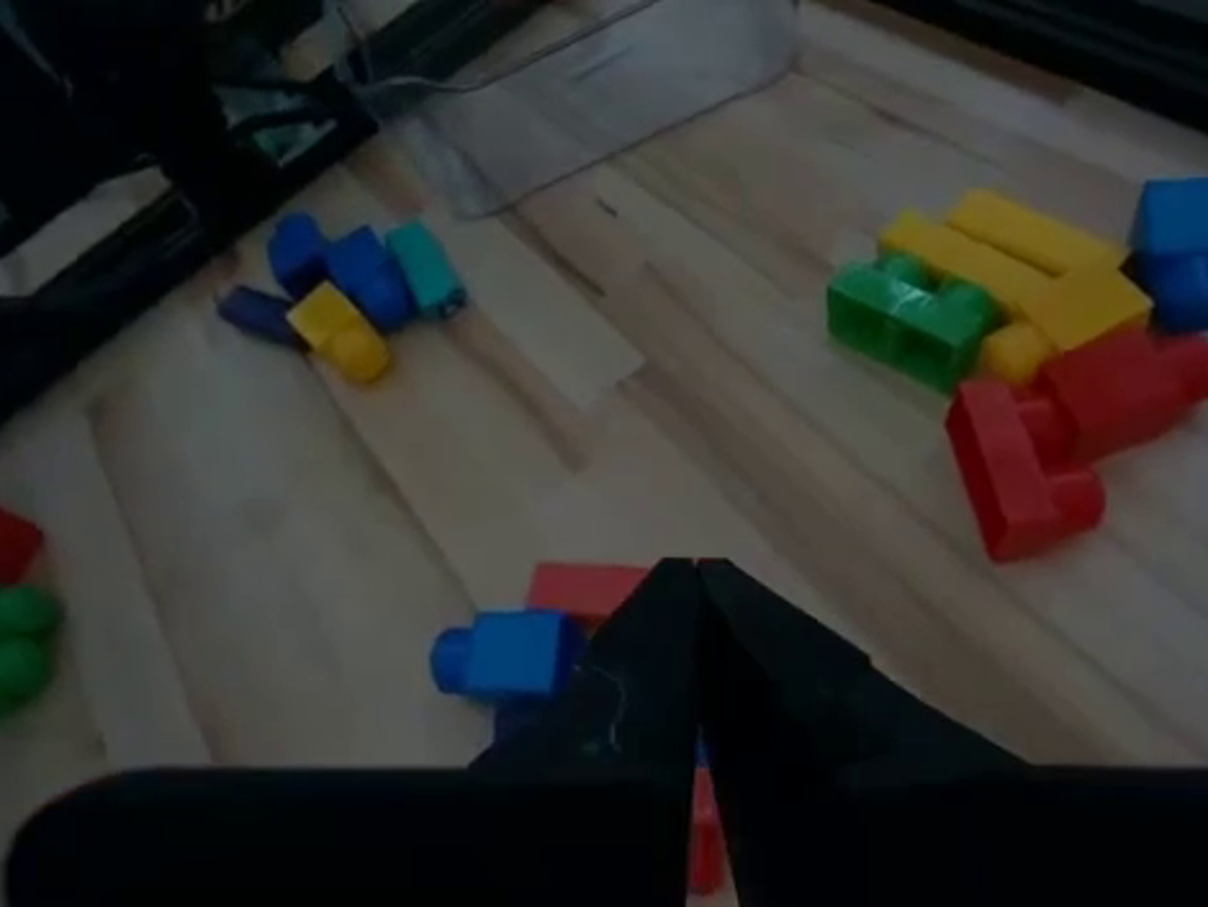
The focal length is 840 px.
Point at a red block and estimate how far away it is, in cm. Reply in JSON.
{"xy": [1037, 497], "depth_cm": 29.0}
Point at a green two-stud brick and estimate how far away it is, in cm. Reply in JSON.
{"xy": [916, 327], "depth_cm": 34.0}
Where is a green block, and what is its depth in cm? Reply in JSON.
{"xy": [3, 623], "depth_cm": 42.2}
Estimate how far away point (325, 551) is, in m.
0.42
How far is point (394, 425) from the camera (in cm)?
44.2
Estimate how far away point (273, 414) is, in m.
0.47
